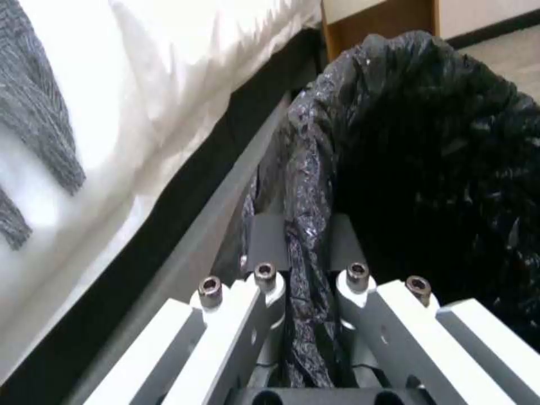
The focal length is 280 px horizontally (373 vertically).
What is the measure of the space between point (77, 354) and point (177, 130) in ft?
0.793

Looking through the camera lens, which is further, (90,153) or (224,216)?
(224,216)

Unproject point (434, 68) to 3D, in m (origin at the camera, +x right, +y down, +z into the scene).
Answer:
(0.095, -0.060, 0.159)

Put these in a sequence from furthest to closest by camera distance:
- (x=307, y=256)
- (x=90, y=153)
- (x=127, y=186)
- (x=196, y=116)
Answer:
1. (x=196, y=116)
2. (x=127, y=186)
3. (x=90, y=153)
4. (x=307, y=256)

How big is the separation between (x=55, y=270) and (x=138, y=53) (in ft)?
0.666

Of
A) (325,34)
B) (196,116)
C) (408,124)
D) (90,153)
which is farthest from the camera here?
(325,34)

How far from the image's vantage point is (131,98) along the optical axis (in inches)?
12.32

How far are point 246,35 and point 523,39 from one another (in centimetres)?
115.6

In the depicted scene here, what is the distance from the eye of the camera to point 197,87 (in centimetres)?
42.7

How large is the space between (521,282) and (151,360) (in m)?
0.228

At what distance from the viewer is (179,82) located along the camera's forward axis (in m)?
0.392

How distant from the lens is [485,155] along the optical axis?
0.600ft

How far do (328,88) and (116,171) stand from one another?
0.788ft

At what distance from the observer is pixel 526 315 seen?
18.3cm

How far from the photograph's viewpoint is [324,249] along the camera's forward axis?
0.101 m

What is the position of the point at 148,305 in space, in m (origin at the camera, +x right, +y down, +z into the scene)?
(-0.170, 0.104, 0.379)

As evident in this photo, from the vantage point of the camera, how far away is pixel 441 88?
0.164 metres

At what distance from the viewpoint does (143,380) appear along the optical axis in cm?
6.4

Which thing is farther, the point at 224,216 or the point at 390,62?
the point at 224,216

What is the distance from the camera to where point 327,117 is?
0.128 meters

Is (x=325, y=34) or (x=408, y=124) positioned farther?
(x=325, y=34)

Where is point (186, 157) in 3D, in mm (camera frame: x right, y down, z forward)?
(-135, -56, 437)

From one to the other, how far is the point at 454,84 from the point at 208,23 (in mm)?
401
